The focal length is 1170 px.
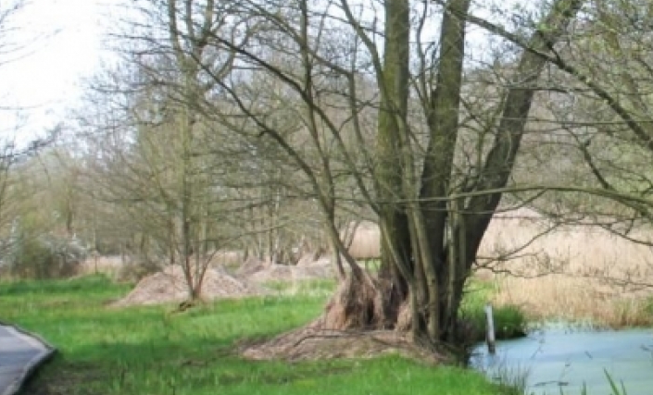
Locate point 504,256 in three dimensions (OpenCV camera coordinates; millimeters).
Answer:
(2451, 818, 16118)

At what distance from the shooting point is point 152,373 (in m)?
15.1

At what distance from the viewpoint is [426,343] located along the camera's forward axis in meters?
16.7

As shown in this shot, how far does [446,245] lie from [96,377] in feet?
17.9

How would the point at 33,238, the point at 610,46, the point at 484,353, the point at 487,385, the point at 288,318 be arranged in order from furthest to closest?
the point at 33,238 > the point at 288,318 > the point at 484,353 > the point at 487,385 > the point at 610,46

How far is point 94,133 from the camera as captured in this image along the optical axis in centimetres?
3205

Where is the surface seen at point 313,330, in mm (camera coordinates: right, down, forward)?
(-195, 2007, 17517)

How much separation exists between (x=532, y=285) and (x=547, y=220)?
11499 millimetres

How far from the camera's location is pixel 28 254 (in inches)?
2313

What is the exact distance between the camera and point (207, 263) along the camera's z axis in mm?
33944

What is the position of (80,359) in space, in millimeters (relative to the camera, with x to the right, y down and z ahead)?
(-3815, 2509, 17964)

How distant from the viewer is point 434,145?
15.6m

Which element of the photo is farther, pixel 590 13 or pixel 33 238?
pixel 33 238

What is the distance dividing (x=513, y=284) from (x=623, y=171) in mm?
12326

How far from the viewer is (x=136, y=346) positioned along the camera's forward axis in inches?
781

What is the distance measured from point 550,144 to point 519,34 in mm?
3521

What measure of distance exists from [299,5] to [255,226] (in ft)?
54.2

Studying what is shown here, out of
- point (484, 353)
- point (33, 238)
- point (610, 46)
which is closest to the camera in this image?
point (610, 46)

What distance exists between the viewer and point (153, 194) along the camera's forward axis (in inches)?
1310

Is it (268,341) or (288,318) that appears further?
(288,318)

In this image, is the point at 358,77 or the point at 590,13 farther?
the point at 358,77

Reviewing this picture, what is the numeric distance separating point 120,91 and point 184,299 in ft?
57.8

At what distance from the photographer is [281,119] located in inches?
753
